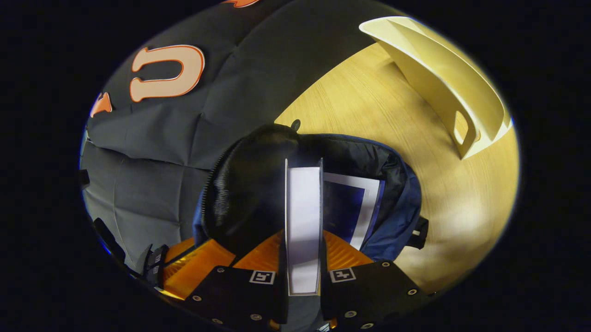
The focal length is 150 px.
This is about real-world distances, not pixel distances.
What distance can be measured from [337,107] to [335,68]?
19.6 cm

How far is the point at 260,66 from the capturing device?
1.054 ft

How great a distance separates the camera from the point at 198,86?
328mm

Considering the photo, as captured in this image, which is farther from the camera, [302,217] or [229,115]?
[229,115]

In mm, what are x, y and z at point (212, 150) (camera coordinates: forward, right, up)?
(576, -378, 98)

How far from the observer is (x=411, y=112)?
8.02 inches

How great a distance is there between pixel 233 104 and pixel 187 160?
34.9 cm

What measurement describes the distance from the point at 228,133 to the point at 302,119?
318 mm

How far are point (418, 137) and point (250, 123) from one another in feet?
1.833

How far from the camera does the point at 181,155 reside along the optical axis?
0.502 m

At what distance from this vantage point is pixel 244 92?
0.411m

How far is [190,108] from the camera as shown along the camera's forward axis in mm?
397

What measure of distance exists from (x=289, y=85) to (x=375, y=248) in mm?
554

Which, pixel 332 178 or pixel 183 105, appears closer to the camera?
pixel 332 178

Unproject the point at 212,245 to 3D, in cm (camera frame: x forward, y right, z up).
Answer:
(8.5, -6.5, -6.5)

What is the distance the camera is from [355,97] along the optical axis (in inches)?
12.47

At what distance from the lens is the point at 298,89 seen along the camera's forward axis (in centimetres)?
44.9

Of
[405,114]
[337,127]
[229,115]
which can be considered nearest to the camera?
[405,114]

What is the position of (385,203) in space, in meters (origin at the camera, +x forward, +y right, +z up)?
(0.207, 0.146, -0.063)

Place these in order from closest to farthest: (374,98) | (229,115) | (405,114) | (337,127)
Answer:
(405,114) < (374,98) < (337,127) < (229,115)

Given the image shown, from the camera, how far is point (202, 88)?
340mm

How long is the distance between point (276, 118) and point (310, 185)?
0.549 metres

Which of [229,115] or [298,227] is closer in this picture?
[298,227]
